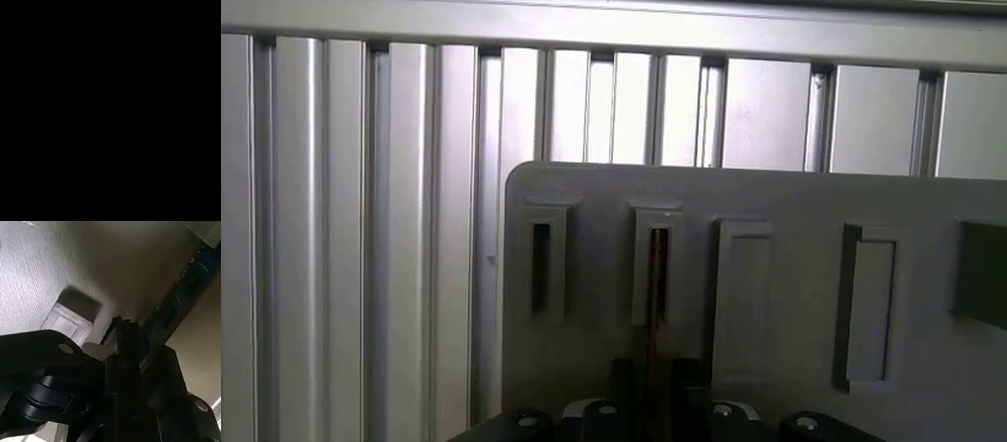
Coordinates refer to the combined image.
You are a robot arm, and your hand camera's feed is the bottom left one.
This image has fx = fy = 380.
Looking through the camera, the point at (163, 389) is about 12.6 cm away.
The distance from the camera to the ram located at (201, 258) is 14.0 cm.
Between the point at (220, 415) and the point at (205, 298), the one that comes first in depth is the point at (205, 298).
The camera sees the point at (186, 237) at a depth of 14.7 cm.
